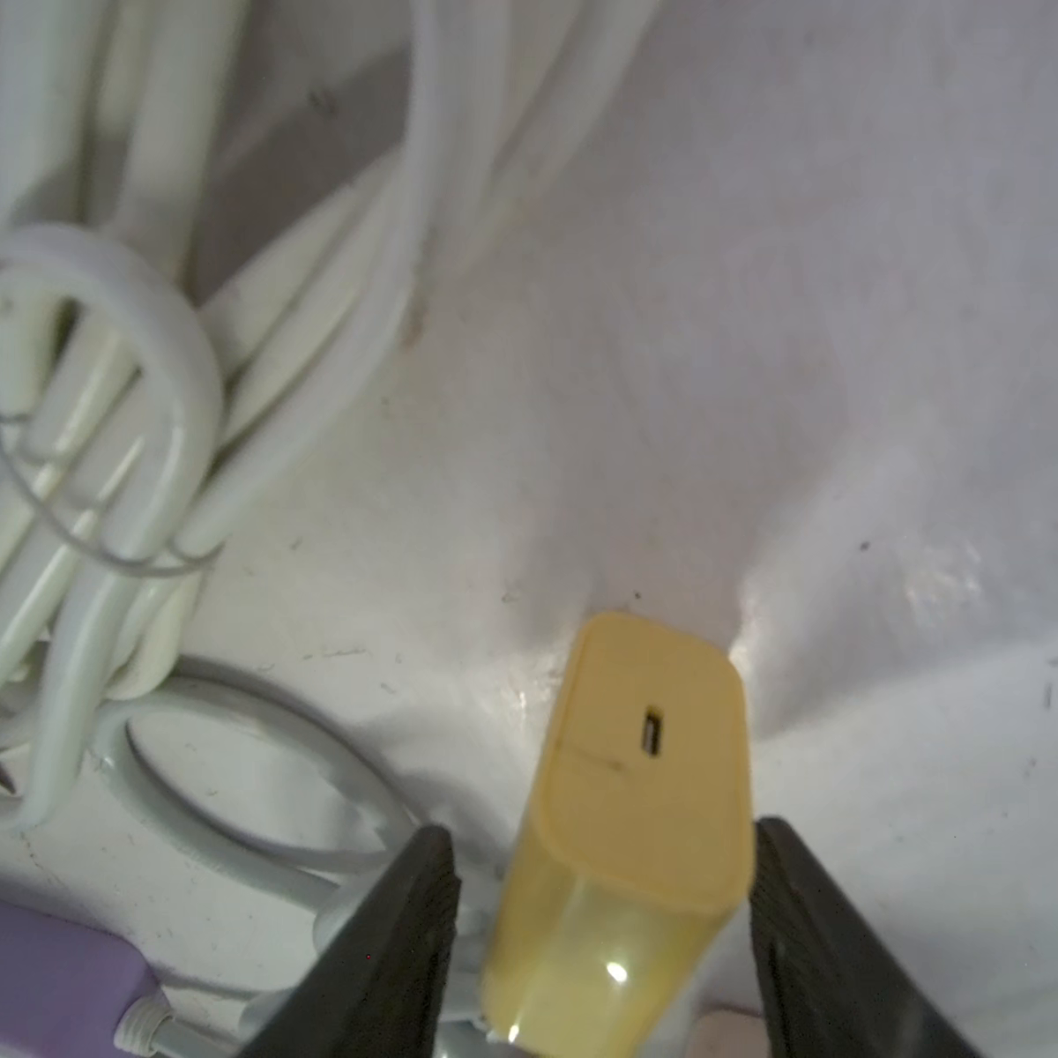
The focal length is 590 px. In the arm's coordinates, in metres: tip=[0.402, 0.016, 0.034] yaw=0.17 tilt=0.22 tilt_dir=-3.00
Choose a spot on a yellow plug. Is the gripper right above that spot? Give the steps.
Yellow plug: at (633, 857)
Where the gripper would land: (600, 860)
Offset right in the image ≈ 0.008 m
Offset up in the image ≈ 0.027 m
Image right, in the arm's axes = (cos(yaw), sin(yaw)) = (cos(0.17), sin(0.17)) = (0.986, 0.169)
Image up, in the arm's axes = (-sin(yaw), cos(yaw)) = (-0.169, 0.986)
Move = offset right × image right + offset up × image up = 0.008 × (0.986, 0.169) + 0.027 × (-0.169, 0.986) = (0.003, 0.028) m
Target = tip + move = (0.402, 0.016) + (0.003, 0.028) = (0.405, 0.044) m
Distance to move = √(0.003² + 0.028²) = 0.028 m
Lined up (within 0.02 m)? 0.028 ≥ 0.02, so no
